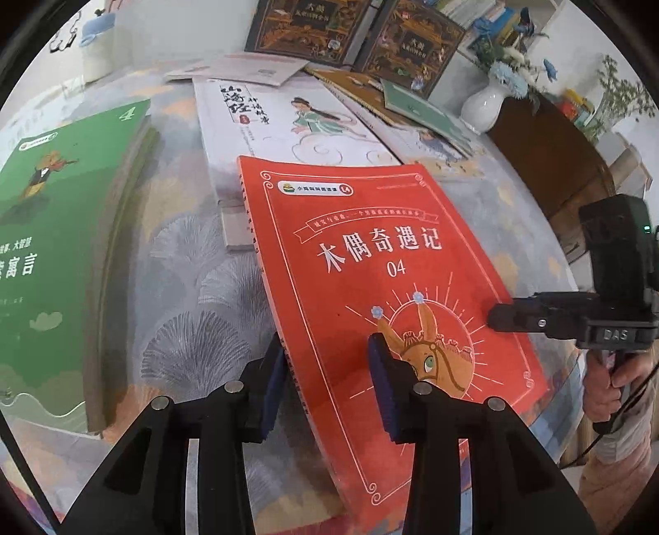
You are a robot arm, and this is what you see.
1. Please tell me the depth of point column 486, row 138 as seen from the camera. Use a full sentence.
The range from the camera to point column 486, row 138 is 52 centimetres.
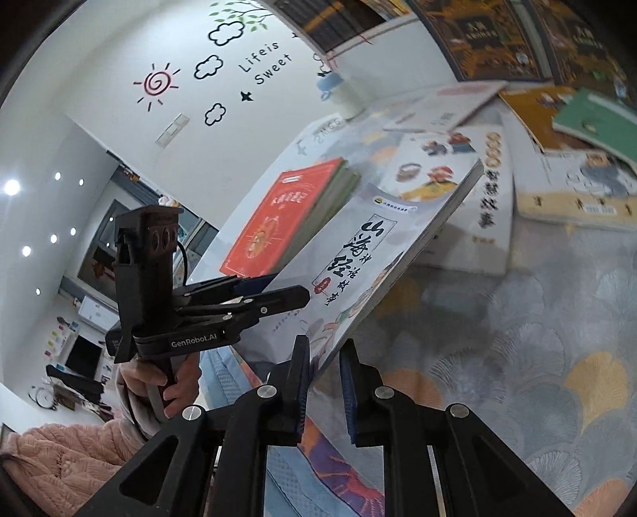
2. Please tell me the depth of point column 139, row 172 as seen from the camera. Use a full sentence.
The range from the camera to point column 139, row 172 is 109 centimetres.
